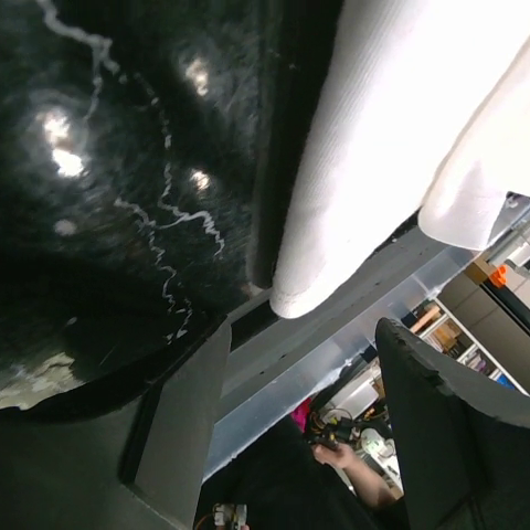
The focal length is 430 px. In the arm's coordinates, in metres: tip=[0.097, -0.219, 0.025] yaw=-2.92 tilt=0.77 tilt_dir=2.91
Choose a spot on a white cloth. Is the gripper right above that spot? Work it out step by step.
White cloth: at (458, 104)
Going straight down, the gripper lands at: (283, 307)
Offset right in the picture: about 0.069 m
Offset up in the picture: about 0.049 m
Picture right, in the arm's axes = (cos(yaw), sin(yaw)) = (cos(-2.92), sin(-2.92)) = (-0.976, -0.220)
Picture up, in the arm's axes = (-sin(yaw), cos(yaw)) = (0.220, -0.976)
Move = offset right * picture right + offset up * picture up = 0.069 * (-0.976, -0.220) + 0.049 * (0.220, -0.976) = (-0.057, -0.063) m
Goal = tip + move = (0.097, -0.219) + (-0.057, -0.063) = (0.040, -0.282) m
Length of the move = sqrt((-0.057)^2 + (-0.063)^2) = 0.085 m
Lined up (within 0.02 m)? 0.085 >= 0.02, so no
